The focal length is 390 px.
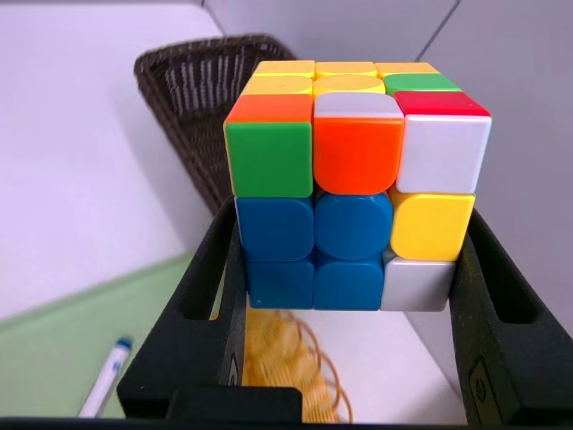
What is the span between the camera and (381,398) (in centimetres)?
41.8

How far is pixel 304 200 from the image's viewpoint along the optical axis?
99 mm

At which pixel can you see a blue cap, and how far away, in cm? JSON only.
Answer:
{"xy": [125, 343], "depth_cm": 35.6}

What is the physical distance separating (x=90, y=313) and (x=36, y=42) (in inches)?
14.59

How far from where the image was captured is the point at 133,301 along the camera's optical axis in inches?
15.22

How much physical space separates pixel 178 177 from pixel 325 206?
1.338ft

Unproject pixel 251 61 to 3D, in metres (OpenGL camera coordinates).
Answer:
(-0.044, 0.198, -0.502)

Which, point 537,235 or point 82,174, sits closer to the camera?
point 537,235

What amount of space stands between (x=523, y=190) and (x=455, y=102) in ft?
0.889

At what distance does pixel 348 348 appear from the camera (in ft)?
1.426

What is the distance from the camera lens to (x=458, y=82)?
1.095ft

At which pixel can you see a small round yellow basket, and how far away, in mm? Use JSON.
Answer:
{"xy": [275, 359], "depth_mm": 378}

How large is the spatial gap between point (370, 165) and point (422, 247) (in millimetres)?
30

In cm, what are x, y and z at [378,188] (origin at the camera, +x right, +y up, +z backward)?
(2.3, 0.7, -9.5)

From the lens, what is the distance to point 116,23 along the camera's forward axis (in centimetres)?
57.8

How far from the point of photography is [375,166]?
0.300 feet

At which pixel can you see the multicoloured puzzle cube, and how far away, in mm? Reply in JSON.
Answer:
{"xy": [353, 179], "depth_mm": 94}

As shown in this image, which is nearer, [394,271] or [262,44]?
[394,271]

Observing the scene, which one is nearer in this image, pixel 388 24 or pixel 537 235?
pixel 537 235

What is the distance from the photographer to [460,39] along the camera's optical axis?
32.0cm
